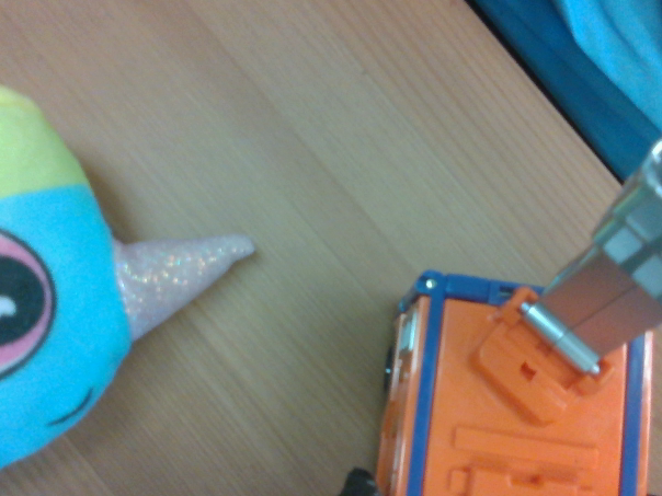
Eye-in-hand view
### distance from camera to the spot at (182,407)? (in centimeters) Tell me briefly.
From the lens, the spot at (182,407) is about 17.4 cm away.

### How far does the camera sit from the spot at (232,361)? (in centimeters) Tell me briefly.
The camera sees the spot at (232,361) at a depth of 17.7 cm.

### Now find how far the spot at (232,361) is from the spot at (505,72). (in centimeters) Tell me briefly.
Between the spot at (505,72) and the spot at (232,361), the distance is 11.6 cm.

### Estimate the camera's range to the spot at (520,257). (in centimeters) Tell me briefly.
Relative to the camera, the spot at (520,257) sits at a depth of 19.0 cm.

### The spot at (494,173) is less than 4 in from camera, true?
no

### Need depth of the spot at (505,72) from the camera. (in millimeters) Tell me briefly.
The camera sees the spot at (505,72) at a depth of 199 mm.

